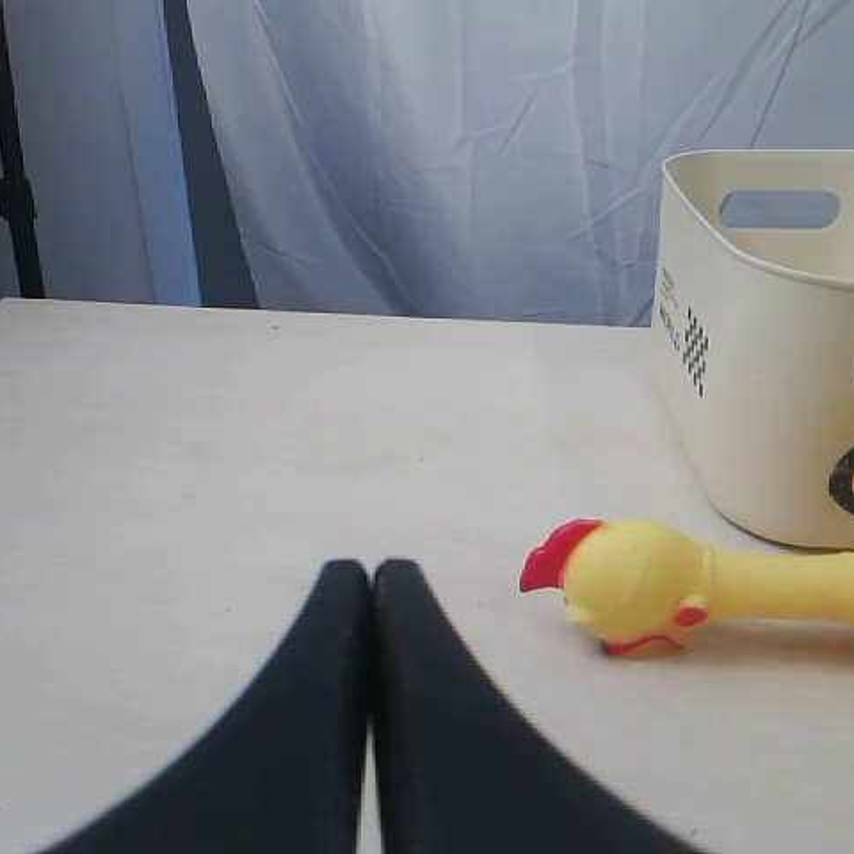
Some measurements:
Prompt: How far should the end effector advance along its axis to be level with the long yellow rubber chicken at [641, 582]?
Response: ~0.200m.

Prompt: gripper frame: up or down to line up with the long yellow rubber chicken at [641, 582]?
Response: Down.

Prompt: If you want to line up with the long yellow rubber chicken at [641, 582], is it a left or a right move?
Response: Right.

